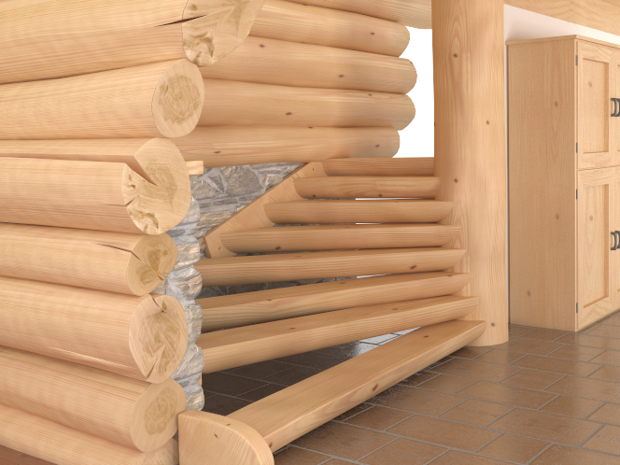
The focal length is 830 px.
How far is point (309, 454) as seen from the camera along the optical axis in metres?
4.28

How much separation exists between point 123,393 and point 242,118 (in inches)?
109

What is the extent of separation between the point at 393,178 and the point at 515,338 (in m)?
1.60

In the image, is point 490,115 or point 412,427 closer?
point 412,427

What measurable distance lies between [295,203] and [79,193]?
111 inches

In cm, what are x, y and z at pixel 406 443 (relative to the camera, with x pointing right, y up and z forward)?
(51, -110, 442)

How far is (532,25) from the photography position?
24.2ft

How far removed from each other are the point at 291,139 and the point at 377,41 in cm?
159

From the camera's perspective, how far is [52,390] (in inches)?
168

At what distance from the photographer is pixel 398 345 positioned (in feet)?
18.6

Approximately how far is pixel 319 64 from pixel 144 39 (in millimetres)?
3240

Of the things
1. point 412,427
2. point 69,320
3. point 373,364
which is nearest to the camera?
point 69,320

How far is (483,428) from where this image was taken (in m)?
4.63

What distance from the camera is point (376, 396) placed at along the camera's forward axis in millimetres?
5226

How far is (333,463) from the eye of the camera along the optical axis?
164 inches

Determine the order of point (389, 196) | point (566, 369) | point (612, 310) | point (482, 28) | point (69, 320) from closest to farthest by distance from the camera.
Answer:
point (69, 320)
point (566, 369)
point (482, 28)
point (389, 196)
point (612, 310)

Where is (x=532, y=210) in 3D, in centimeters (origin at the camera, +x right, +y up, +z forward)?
(186, 19, 697)

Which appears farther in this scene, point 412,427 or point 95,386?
point 412,427

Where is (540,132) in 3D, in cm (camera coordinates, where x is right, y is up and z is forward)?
(190, 83, 686)

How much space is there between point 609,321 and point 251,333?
3.69 metres

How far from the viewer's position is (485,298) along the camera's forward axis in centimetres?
644

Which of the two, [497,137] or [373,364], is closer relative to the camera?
[373,364]

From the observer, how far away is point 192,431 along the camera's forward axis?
13.3 ft
